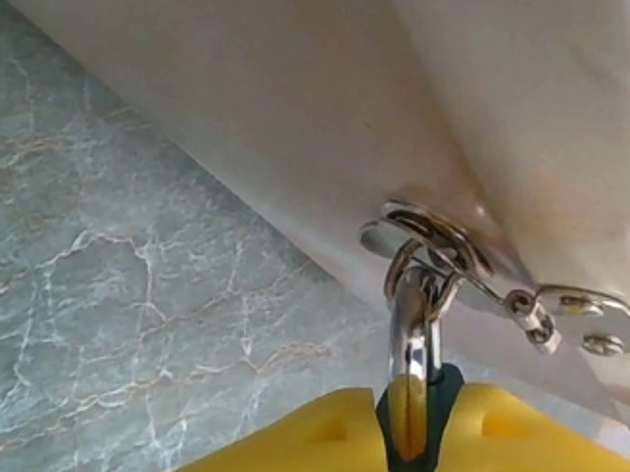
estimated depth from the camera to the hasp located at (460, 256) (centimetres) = 9.3
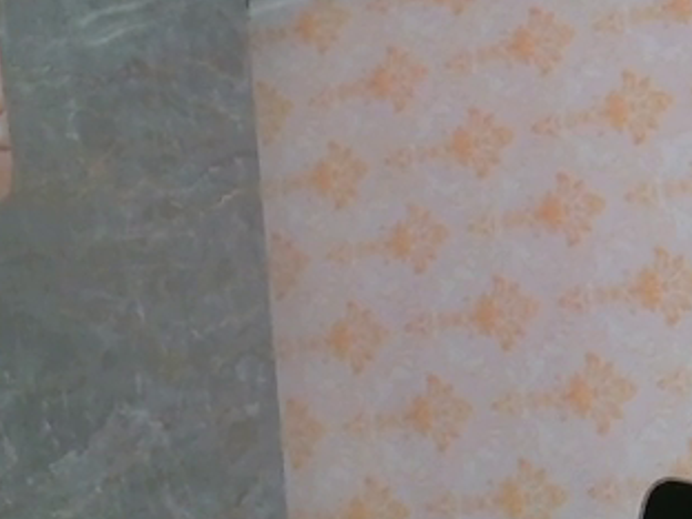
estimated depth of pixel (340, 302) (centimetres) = 72.7
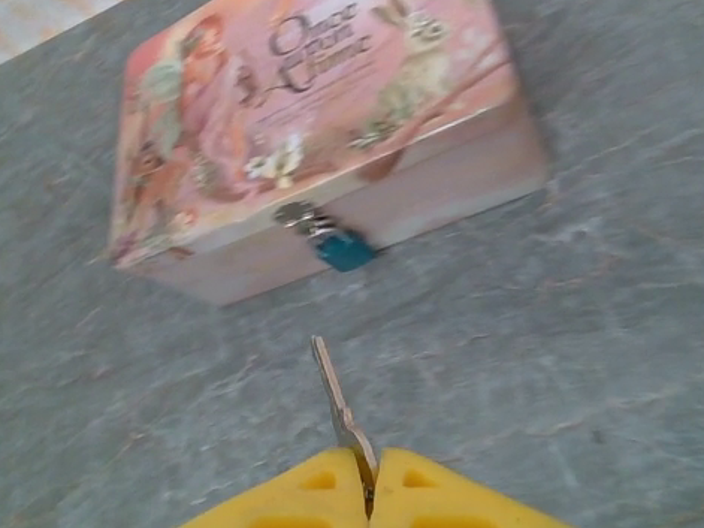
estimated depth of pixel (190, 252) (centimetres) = 32.3
